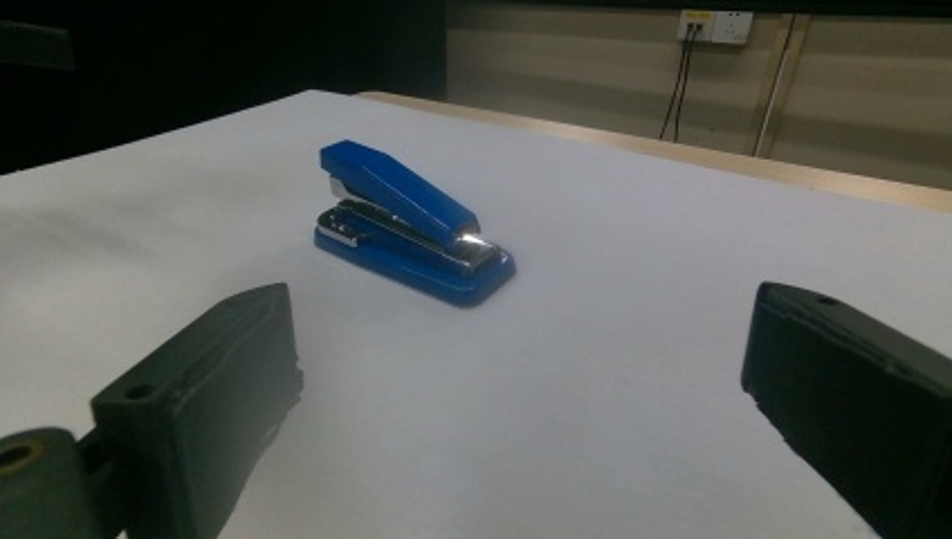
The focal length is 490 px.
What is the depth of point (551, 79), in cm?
155.9
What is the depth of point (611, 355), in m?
0.224
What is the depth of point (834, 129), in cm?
126.0
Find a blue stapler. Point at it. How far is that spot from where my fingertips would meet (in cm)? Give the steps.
Where the fingertips would meet: pixel (513, 297), depth ≈ 11.2 cm
Blue stapler: pixel (398, 230), depth ≈ 28.4 cm
Forward = object depth − fingertip depth = 28.4 − 11.2 = 17.2 cm
Right of the fingertips ≈ -5.3 cm
Down from the fingertips ≈ -2.9 cm
Straight-line distance = √(forward² + right² + down²) = √(17.2² + (-5.3)² + (-2.9)²) = 18.2 cm
